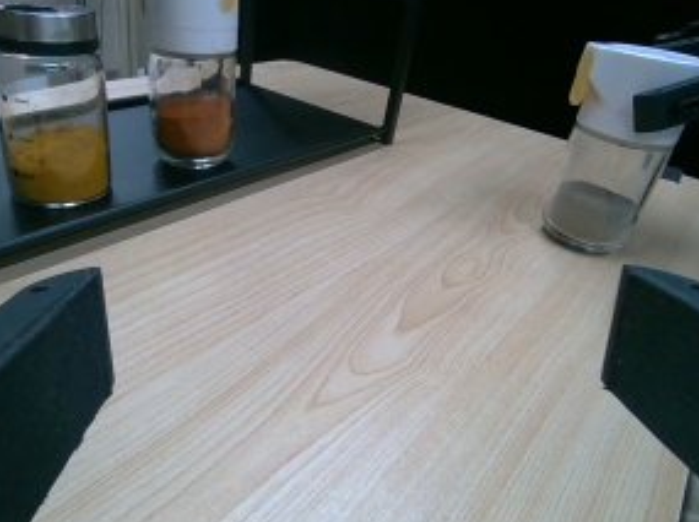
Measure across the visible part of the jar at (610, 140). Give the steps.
Actual size: about 6.5 cm
Edges: (574, 124), (666, 166)
Size in pixels = sqrt((666 - 574)^2 + (166 - 124)^2) = 101 px
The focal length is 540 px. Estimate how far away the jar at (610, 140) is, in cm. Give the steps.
Depth = focal length * actual size / size in pixels = 540 * 6.5 / 101 = 34.8 cm
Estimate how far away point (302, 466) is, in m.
0.199
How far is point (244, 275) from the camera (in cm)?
30.8
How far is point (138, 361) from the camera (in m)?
0.237
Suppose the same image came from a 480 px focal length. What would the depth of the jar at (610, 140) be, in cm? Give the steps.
Depth = focal length * actual size / size in pixels = 480 * 6.5 / 101 = 30.9 cm
